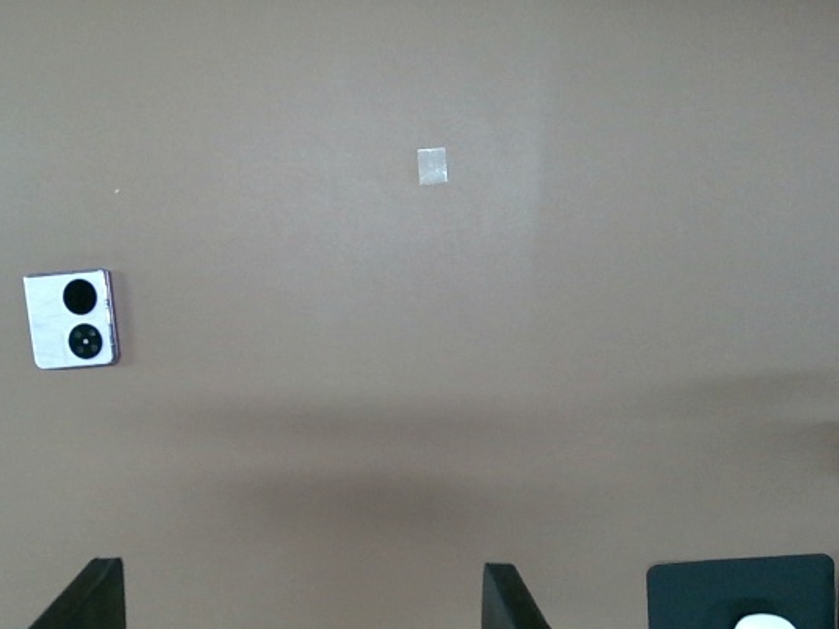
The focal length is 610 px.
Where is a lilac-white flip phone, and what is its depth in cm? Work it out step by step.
Pixel: (74, 320)
Endpoints: (66, 273), (76, 367)
Span in the image = sqrt((76 - 66)**2 + (367 - 273)**2) = 95 px
Actual span ~ 8.4 cm
Distance from the camera = focal length * actual span / span in the image = 610 * 8.4 / 95 = 53.9 cm
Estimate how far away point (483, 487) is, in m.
0.549
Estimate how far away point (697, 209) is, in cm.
51.1
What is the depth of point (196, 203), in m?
0.536
